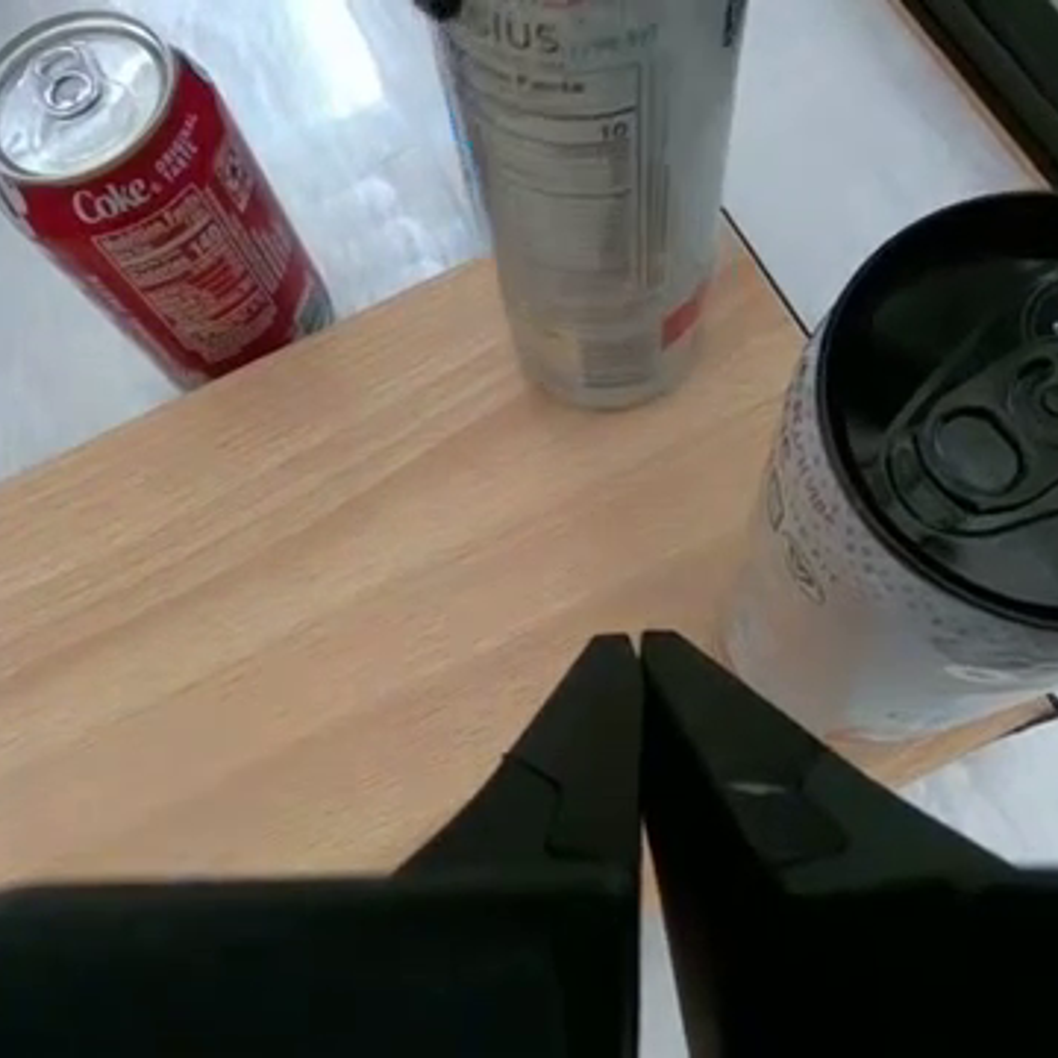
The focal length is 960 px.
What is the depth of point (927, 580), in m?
0.109
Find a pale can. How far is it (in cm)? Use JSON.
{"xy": [1044, 486], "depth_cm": 11.1}
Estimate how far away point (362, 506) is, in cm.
27.9
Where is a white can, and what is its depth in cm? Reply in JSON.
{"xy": [586, 77], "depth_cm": 15.7}
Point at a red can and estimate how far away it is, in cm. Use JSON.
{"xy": [127, 186], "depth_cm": 23.6}
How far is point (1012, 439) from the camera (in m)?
0.113
